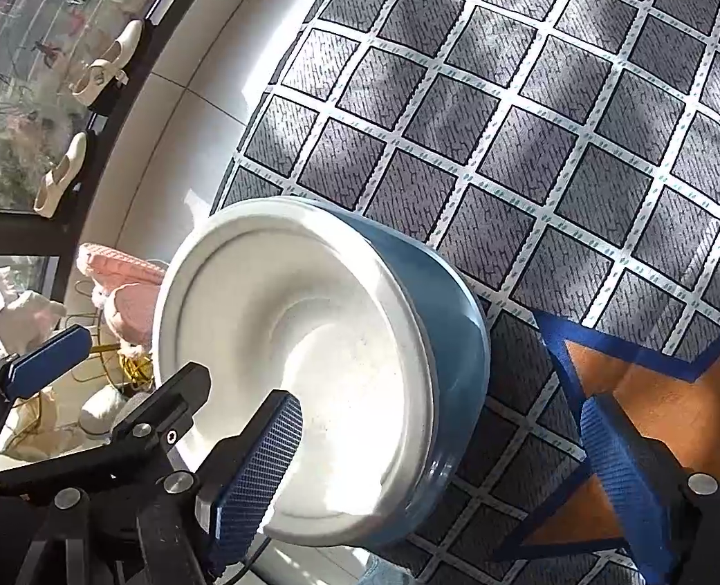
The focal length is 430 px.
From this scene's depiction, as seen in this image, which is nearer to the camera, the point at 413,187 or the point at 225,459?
the point at 225,459

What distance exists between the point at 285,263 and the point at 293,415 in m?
0.181

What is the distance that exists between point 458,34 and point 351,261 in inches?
9.27

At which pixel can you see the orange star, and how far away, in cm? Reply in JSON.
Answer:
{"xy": [693, 411], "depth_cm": 24.8}

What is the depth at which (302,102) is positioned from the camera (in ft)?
1.186

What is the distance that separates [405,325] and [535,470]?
0.636 feet

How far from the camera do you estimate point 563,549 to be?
11.41 inches

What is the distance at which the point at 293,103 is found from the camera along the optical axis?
0.364m

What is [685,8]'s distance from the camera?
227mm

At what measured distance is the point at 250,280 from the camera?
11.86 inches

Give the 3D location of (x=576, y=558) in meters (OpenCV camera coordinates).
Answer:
(0.177, 0.239, 0.285)

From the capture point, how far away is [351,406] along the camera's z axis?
308 mm

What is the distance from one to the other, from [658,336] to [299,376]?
28.0 cm

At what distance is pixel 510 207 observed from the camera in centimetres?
30.1

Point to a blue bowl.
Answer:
[451, 335]

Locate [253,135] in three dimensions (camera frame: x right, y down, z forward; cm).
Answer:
(-10.7, -14.8, 38.2)

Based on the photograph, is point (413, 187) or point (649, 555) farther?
point (413, 187)

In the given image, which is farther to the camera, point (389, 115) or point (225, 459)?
point (389, 115)

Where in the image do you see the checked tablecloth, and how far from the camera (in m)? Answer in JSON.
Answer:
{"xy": [610, 100], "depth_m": 0.266}

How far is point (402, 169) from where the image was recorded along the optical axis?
1.088ft
